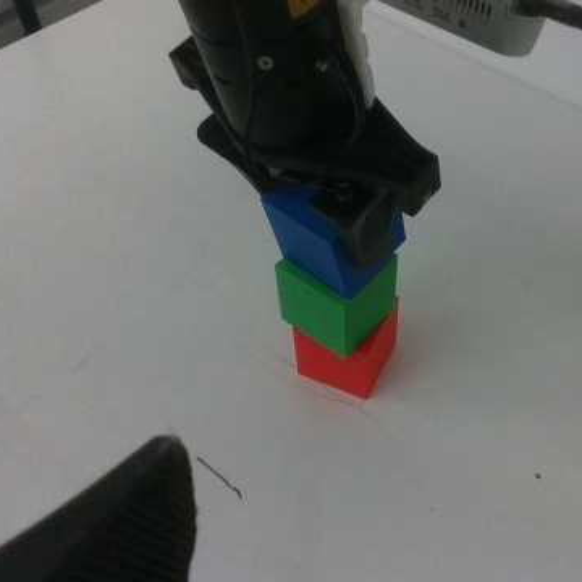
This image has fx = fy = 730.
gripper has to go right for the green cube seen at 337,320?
no
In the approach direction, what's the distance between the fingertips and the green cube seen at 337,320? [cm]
~28.0 cm
